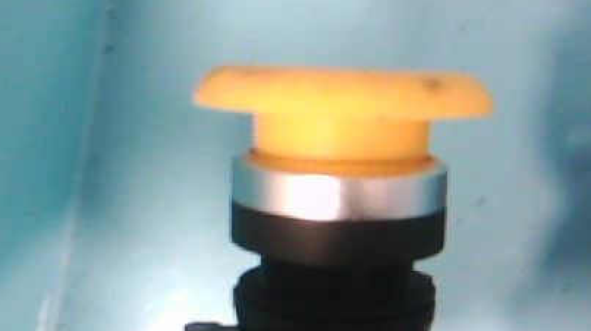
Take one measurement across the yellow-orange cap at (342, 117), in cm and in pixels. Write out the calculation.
Real size ≈ 1.2 cm
Edge pixels: (340, 168), (344, 69)
Apparent size = √((344 − 340)² + (168 − 69)²) = 99 px
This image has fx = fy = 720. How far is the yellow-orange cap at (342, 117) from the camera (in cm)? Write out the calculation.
Depth = focal length × real size ÷ apparent size = 720 × 1.2 ÷ 99 = 8.7 cm
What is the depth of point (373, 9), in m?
0.16
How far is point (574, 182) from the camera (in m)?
0.16
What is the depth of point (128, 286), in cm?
17.2
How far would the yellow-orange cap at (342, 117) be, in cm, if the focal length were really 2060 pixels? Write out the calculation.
Depth = focal length × real size ÷ apparent size = 2060 × 1.2 ÷ 99 = 25.0 cm
